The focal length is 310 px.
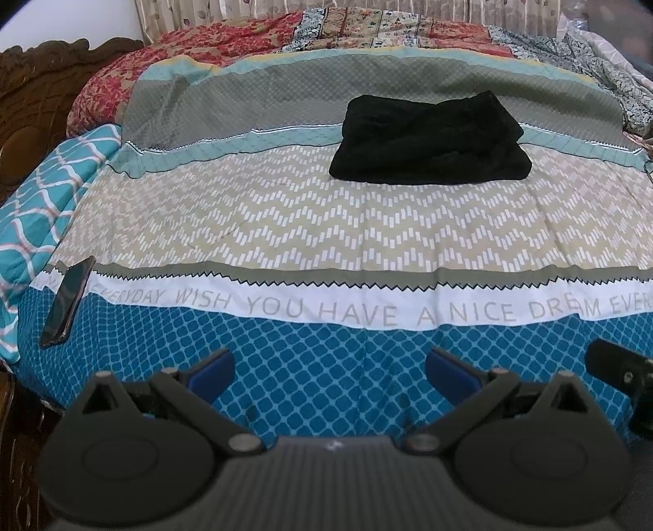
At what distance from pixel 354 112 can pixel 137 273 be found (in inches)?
15.72

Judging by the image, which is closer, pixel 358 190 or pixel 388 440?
pixel 388 440

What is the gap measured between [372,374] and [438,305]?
8.3 centimetres

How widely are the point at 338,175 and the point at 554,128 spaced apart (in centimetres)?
47.4

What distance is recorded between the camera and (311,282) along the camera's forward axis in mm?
287

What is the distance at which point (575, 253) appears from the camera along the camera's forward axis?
0.846 feet

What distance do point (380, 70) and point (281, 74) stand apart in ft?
0.74

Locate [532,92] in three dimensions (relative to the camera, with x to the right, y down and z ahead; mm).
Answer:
(442, -428, 478)

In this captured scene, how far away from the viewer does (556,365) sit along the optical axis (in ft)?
0.62

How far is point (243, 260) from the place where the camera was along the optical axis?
31.5cm

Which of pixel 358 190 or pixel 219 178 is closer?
pixel 358 190

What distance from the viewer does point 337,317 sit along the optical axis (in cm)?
26.0

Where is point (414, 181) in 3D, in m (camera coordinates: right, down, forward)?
(0.102, -0.132, 0.371)

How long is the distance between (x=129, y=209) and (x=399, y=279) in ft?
1.54

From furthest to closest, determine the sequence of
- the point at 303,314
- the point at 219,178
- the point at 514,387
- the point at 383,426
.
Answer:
the point at 219,178 → the point at 303,314 → the point at 383,426 → the point at 514,387

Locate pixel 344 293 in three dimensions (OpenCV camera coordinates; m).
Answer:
(0.009, 0.009, 0.276)

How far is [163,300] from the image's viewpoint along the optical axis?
286 millimetres

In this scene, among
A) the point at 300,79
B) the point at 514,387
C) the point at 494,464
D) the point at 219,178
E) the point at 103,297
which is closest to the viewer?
the point at 494,464

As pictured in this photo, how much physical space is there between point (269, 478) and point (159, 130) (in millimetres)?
785

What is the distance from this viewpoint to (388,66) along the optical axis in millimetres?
530

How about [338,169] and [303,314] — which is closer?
[303,314]

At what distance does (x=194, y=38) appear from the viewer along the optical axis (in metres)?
0.73

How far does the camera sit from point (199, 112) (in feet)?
1.96
